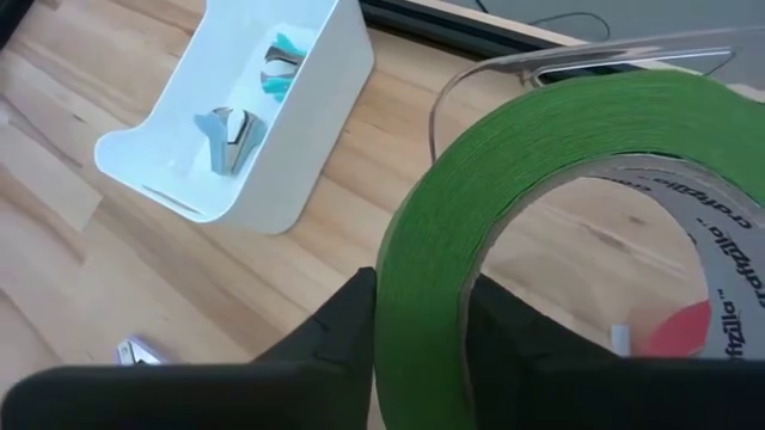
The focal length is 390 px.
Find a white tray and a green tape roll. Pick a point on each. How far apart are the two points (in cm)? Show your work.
White tray: pixel (152, 155), depth: about 30.6 cm
Green tape roll: pixel (665, 115), depth: about 8.5 cm
Offset across the image: about 24.5 cm
Depth offset = 30.6 - 8.5 = 22.1 cm
Distance = sqrt(offset across the image^2 + depth offset^2) = sqrt(24.5^2 + 22.1^2) = 33.0 cm
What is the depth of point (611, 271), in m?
0.231
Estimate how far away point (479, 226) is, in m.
0.086
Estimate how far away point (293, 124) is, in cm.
24.9
